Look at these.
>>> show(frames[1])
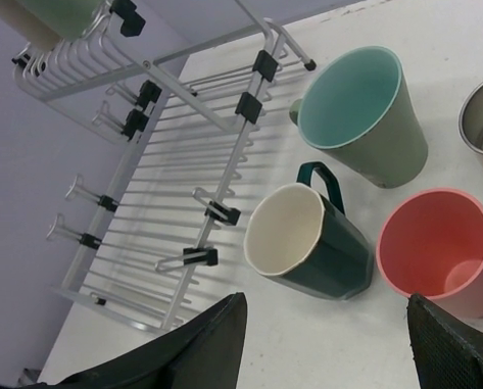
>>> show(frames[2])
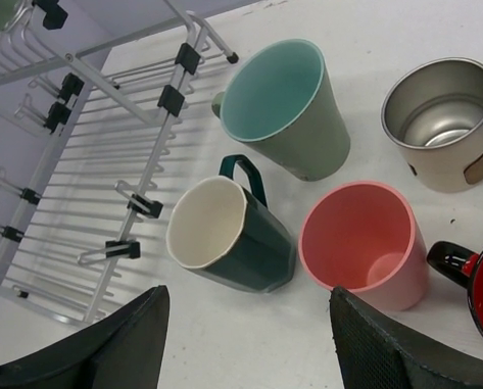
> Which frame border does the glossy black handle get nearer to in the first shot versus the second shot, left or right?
Right
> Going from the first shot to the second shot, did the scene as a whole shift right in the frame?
No
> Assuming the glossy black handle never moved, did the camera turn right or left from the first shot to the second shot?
Right
